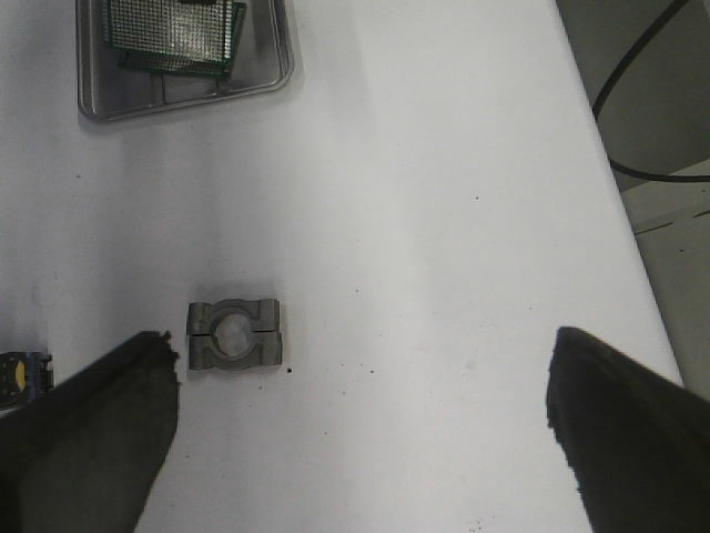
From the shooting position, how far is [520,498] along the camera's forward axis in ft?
0.945

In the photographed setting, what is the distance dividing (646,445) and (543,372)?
0.241m

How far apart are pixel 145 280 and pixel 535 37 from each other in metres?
0.293

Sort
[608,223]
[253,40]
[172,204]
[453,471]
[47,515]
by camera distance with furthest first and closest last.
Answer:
[253,40] > [172,204] > [608,223] > [453,471] > [47,515]

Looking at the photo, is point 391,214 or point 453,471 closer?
point 453,471

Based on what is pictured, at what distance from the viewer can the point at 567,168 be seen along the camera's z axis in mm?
332

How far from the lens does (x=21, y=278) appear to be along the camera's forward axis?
1.126ft

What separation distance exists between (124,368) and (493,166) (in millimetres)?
286

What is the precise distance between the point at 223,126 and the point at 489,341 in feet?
0.708

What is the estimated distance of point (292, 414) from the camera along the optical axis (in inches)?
12.12

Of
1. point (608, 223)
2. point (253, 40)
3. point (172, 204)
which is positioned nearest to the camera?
point (608, 223)

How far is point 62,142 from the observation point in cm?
36.6

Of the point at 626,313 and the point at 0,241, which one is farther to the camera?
the point at 0,241

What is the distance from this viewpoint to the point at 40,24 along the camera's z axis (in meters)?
0.392

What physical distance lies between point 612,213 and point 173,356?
292mm

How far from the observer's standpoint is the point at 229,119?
0.360 metres

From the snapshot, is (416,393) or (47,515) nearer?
(47,515)

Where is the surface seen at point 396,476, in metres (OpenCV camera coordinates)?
(0.022, 0.127, 0.295)

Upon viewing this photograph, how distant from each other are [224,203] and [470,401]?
190 millimetres

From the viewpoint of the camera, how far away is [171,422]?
100mm

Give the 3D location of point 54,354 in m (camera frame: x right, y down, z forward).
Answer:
(-0.180, 0.068, 0.329)

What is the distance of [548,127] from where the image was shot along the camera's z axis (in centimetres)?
34.0

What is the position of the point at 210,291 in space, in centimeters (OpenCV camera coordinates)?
(-8.8, 3.0, 33.0)
